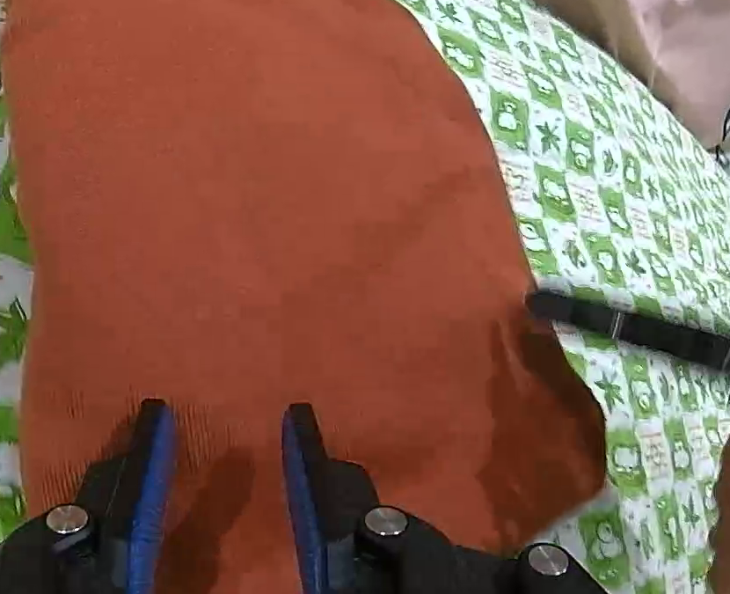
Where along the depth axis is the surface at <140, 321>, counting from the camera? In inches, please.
Approximately 5.6 in.

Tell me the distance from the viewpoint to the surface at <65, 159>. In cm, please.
14.5 cm.

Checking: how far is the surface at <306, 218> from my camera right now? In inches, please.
Close to 7.7 in.

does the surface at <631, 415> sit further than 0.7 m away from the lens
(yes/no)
no

